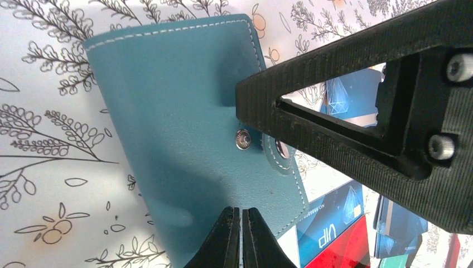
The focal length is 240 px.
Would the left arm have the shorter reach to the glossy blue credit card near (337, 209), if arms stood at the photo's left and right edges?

no

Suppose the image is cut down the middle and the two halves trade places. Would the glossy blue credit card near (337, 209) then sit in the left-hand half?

yes

